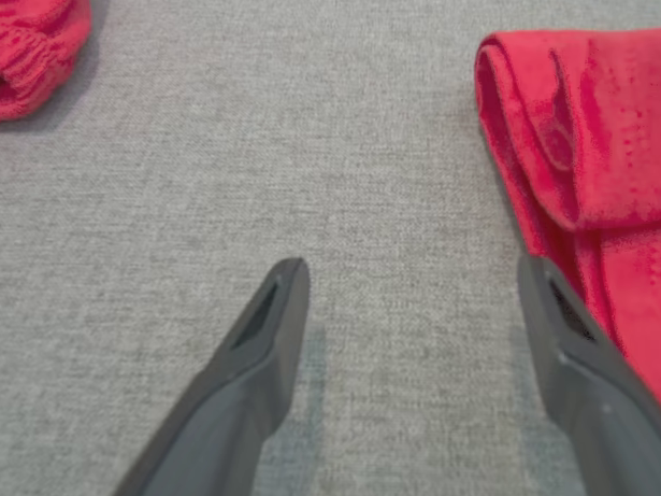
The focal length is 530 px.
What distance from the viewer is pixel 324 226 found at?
140 millimetres

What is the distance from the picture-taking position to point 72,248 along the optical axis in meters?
0.148

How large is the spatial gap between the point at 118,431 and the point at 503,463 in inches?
3.14

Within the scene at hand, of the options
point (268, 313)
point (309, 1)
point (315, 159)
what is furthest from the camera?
point (309, 1)

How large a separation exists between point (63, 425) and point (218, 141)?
0.084 meters

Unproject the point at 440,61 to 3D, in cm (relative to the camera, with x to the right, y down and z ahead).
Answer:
(3.8, -6.4, 17.6)

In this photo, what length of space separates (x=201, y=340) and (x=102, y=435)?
27 millimetres

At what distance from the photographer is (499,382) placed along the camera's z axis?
0.110m

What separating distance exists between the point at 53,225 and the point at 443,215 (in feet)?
0.341

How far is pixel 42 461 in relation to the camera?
0.118 metres

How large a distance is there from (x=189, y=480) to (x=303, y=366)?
2.06 inches

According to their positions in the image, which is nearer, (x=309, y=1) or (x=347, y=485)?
(x=347, y=485)

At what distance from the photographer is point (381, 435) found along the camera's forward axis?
0.109 m

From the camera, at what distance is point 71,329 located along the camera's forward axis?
13.4 cm

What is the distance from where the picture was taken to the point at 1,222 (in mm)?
157

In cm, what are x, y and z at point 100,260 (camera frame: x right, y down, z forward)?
(-5.7, 0.3, 14.4)

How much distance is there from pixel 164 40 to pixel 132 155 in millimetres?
62

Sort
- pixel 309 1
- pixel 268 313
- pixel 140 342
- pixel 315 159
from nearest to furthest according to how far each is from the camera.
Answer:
pixel 268 313
pixel 140 342
pixel 315 159
pixel 309 1

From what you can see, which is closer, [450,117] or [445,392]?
[445,392]

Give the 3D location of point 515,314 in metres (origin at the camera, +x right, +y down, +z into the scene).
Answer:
(0.043, 0.016, 0.117)

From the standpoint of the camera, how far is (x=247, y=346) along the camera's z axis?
85 mm

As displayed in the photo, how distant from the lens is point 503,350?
0.372 feet

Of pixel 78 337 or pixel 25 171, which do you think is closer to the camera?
pixel 78 337
